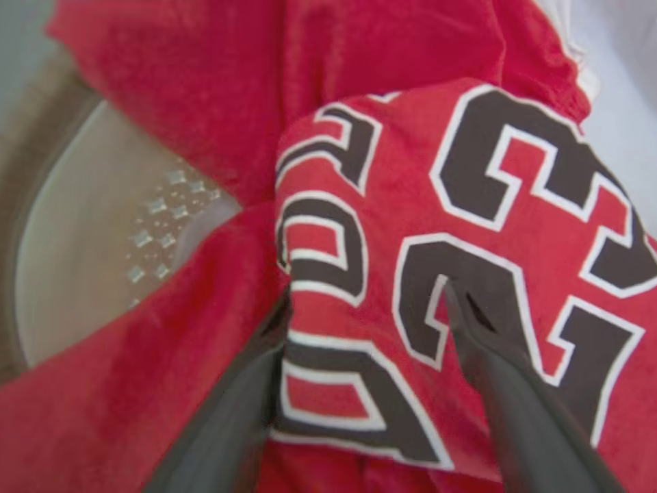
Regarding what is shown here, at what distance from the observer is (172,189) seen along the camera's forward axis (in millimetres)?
154

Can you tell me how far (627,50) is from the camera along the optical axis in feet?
0.489

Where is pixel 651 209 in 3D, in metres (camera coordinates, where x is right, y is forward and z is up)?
(0.175, 0.156, 0.021)

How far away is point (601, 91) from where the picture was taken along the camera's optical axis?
0.156 metres

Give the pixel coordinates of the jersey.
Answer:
(514,205)

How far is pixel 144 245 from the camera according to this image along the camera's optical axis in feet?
0.492

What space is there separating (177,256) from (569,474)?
6.13 inches

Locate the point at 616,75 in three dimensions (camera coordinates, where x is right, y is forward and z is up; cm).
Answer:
(14.9, 15.4, 9.0)

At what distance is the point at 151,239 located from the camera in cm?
15.3

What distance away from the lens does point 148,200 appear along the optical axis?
5.88 inches

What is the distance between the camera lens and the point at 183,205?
0.517ft

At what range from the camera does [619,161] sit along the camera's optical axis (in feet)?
0.513
